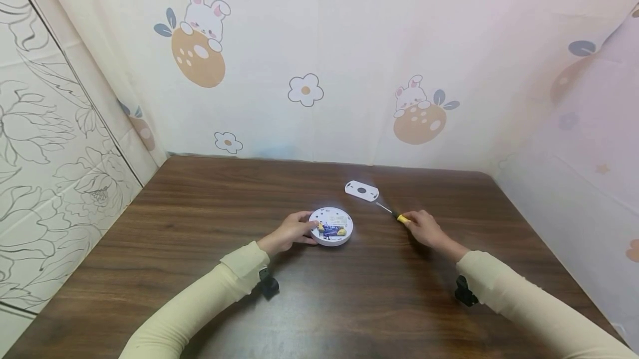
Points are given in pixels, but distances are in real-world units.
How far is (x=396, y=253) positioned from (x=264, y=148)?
46.9 cm

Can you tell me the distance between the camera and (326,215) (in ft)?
1.737

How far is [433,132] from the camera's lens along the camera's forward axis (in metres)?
0.636

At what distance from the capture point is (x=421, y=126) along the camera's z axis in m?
0.627

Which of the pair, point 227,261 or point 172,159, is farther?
point 172,159

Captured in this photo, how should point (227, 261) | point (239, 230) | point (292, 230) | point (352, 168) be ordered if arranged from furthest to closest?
point (352, 168) → point (239, 230) → point (292, 230) → point (227, 261)

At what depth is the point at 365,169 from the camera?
0.707m

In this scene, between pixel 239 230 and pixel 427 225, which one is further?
pixel 239 230

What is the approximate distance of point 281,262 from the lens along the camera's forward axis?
48.2cm

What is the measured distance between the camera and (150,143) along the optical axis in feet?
2.020

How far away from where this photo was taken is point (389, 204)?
60.9cm

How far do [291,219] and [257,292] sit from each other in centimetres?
16.0

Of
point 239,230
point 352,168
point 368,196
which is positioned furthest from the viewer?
point 352,168

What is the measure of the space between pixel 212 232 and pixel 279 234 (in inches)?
7.62

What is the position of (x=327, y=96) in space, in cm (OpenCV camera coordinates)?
(4.0, -23.1, 57.5)

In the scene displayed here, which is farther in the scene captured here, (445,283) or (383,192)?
(383,192)

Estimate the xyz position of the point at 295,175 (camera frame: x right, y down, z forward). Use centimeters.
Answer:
(-4.5, -1.6, 68.4)

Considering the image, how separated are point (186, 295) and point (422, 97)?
25.89 inches

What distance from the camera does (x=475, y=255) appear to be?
1.269ft

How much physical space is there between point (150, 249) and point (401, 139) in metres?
0.680

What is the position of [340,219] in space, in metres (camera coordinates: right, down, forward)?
(0.064, 0.097, 0.521)

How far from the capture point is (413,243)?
52.4 cm

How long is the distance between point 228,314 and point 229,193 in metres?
0.317
